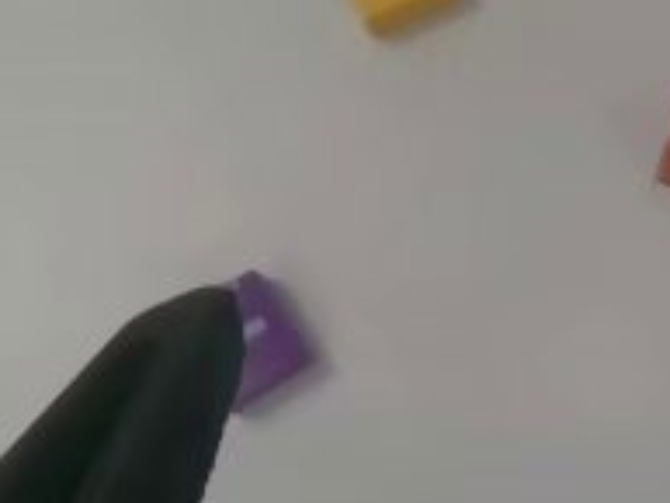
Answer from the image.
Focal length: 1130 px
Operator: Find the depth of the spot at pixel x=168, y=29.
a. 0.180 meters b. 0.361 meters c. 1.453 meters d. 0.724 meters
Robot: b.
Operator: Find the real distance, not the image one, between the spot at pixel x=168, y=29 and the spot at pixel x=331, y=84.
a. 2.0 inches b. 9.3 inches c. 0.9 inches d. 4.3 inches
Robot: a.
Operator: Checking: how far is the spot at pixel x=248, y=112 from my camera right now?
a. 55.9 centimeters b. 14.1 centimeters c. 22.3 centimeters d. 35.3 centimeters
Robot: d.
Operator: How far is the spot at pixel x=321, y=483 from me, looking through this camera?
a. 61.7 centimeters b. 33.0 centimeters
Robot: b.
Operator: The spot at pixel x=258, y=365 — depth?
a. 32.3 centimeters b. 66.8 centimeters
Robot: a.
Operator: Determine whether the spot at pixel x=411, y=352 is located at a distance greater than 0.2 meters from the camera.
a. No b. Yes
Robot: b.
